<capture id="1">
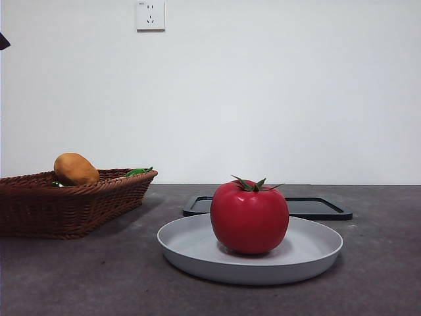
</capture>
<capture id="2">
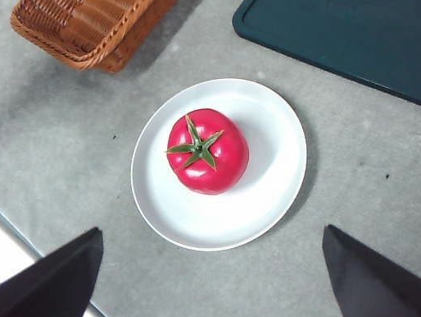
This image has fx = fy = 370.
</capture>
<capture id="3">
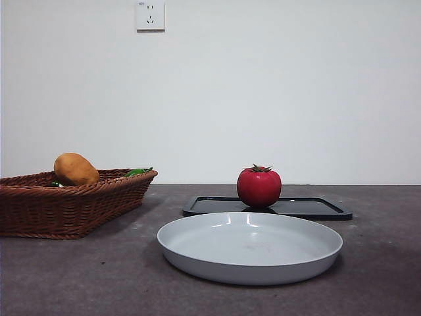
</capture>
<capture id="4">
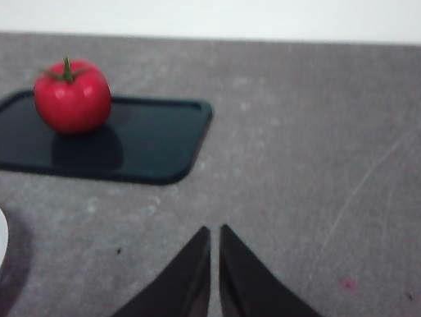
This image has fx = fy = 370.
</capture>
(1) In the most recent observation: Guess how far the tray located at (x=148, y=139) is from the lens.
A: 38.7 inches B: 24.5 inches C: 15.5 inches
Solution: C
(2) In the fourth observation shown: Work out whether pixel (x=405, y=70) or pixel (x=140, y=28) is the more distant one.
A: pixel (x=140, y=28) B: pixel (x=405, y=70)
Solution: A
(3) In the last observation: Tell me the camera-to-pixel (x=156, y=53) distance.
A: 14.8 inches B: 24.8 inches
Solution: B
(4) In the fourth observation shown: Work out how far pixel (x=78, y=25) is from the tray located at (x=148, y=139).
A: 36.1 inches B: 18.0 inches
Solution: B
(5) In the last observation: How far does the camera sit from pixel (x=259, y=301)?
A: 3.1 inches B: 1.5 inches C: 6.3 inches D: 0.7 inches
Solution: A
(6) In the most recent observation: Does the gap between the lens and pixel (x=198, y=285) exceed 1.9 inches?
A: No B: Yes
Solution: B
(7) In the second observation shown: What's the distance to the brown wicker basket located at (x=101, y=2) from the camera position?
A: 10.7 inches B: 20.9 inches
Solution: B
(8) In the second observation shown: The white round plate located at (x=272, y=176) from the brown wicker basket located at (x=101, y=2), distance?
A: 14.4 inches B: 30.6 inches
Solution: A
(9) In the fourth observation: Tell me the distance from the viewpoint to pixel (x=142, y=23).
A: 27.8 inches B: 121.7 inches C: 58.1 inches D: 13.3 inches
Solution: A
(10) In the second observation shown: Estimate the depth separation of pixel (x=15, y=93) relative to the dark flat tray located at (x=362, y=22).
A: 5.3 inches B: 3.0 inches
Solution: A
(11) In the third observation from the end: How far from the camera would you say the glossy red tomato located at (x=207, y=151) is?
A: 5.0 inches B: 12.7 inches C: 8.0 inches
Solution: B
